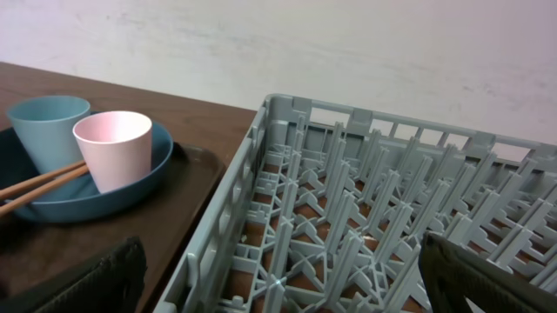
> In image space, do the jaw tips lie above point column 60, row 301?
yes
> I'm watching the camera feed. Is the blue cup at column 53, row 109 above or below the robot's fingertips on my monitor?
above
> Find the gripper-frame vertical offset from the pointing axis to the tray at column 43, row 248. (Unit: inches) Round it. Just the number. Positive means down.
5
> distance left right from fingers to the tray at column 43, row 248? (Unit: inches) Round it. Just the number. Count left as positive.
9
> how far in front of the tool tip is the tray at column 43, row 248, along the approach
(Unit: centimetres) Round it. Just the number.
13
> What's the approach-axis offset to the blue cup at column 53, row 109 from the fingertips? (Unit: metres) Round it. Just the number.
0.25
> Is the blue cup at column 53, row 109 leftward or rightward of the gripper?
left
